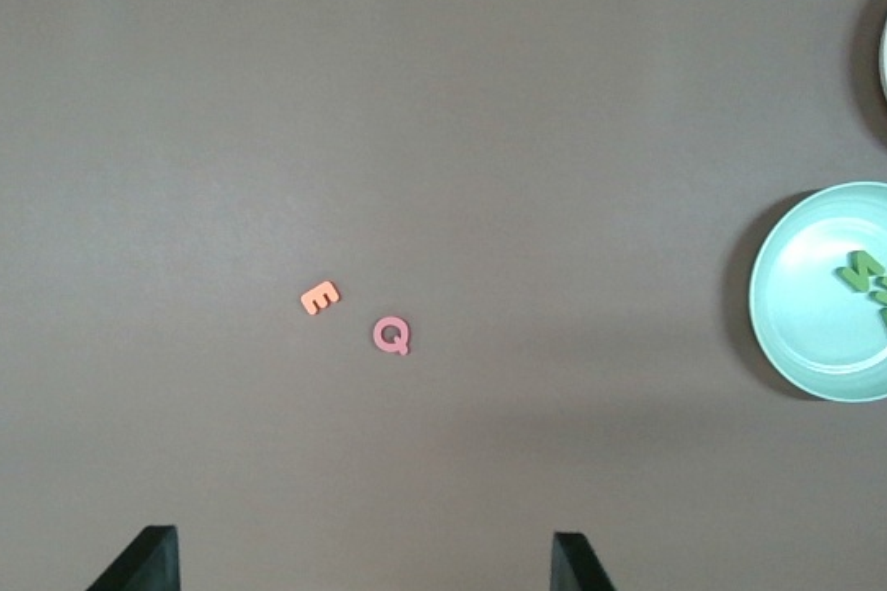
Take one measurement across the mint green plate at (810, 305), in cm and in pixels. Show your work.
True size: about 19.3 cm
Opposite edges: (836, 185), (836, 400)
Apparent size = 400 - 185 = 215 px
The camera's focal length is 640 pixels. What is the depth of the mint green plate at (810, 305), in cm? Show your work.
Distance = focal length * true size / apparent size = 640 * 19.3 / 215 = 57.5 cm
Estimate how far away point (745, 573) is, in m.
0.61
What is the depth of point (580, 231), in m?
0.59
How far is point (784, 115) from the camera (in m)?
0.58
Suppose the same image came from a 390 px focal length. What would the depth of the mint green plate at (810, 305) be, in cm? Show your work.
Distance = focal length * true size / apparent size = 390 * 19.3 / 215 = 35.0 cm
